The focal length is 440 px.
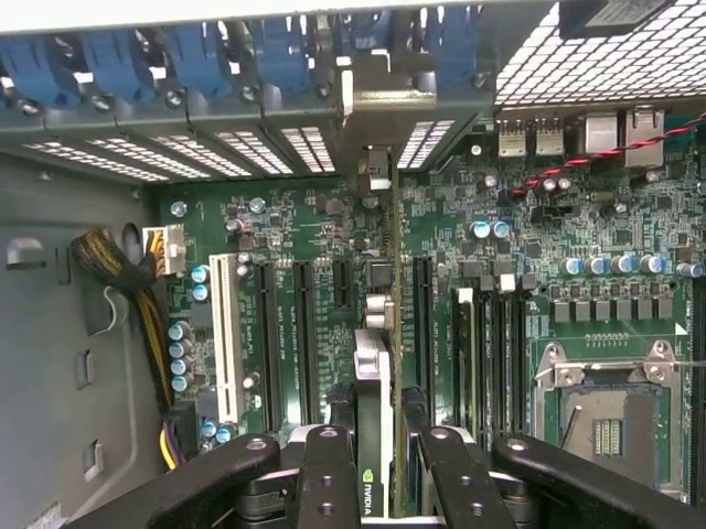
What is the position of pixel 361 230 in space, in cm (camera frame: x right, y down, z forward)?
(0.5, -2.0, 22.5)

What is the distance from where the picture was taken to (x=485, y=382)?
0.224 metres

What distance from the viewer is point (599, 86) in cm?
16.2

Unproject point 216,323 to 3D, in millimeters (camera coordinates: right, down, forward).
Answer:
(-68, 27, 218)

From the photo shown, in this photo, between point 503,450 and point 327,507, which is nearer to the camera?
point 327,507

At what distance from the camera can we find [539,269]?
0.223m

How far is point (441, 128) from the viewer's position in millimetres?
137

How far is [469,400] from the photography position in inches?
8.83

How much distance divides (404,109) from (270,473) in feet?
0.316

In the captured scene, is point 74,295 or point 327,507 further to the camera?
point 74,295

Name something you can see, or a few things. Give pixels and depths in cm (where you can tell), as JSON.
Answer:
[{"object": "gpu", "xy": [375, 353]}, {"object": "motherboard", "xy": [309, 231], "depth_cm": 22.6}, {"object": "processor socket", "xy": [612, 408], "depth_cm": 22.4}]

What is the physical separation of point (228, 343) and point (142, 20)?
0.167m

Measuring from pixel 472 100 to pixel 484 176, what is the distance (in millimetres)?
110

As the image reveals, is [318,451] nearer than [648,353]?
Yes

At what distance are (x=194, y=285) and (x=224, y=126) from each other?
0.404ft

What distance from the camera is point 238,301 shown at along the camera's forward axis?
22.6 centimetres

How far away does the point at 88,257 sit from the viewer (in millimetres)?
160

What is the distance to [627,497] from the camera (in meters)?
0.080
